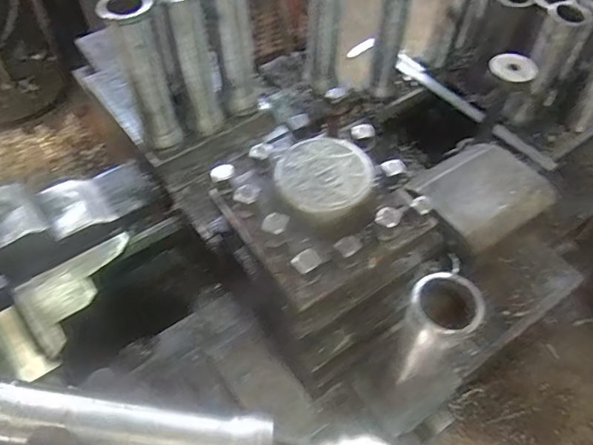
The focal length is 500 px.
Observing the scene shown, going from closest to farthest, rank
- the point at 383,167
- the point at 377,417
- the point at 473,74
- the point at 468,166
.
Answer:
the point at 383,167
the point at 377,417
the point at 468,166
the point at 473,74

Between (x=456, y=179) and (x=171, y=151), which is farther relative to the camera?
(x=171, y=151)

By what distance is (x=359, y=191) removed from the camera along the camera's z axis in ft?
1.368

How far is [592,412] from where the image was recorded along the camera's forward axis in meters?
1.367

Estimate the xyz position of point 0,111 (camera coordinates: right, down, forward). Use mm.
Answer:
(-1180, -442, 2005)

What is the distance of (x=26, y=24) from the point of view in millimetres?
1990

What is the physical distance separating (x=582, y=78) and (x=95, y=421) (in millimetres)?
791

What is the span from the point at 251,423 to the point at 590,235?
0.947 metres

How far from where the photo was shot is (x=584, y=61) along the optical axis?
739 millimetres

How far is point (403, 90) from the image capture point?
2.783ft

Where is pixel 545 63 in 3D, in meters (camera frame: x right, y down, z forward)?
(0.351, -0.224, 0.708)

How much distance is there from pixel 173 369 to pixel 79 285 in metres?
0.153

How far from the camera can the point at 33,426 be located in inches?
13.12

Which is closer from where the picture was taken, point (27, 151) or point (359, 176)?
point (359, 176)

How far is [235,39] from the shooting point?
616 millimetres

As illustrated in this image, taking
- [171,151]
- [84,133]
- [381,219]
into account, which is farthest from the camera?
[84,133]

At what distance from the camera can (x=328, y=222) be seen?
41.2 centimetres

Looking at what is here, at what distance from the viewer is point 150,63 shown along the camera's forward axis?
0.569m

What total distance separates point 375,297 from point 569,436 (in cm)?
117.6

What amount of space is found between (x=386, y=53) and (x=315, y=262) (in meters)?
0.503

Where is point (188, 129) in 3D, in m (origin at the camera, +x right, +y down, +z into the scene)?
(-0.142, -0.122, 0.661)

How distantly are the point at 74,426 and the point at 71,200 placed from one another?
8.51 inches

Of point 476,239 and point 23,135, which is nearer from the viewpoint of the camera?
point 476,239
